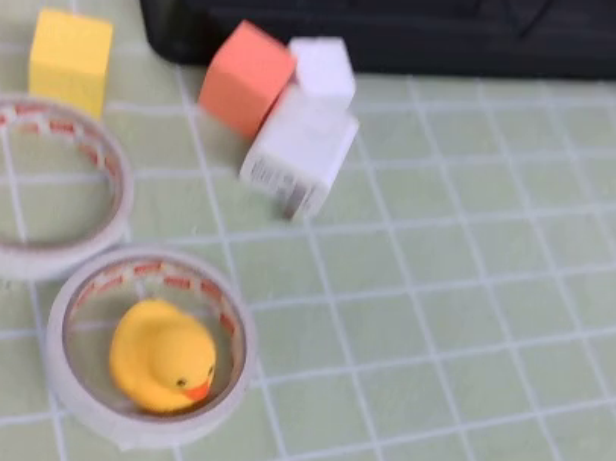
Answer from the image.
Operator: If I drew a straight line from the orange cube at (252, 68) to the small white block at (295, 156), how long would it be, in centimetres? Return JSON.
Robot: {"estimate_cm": 5}
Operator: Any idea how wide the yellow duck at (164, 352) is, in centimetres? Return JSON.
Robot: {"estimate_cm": 5}
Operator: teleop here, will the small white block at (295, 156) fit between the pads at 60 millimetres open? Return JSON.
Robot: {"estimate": true}
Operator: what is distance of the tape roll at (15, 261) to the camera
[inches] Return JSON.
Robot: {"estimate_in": 16}
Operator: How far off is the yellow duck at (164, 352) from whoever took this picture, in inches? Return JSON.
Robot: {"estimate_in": 15}
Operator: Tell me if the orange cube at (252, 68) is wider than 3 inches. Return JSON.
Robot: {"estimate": false}
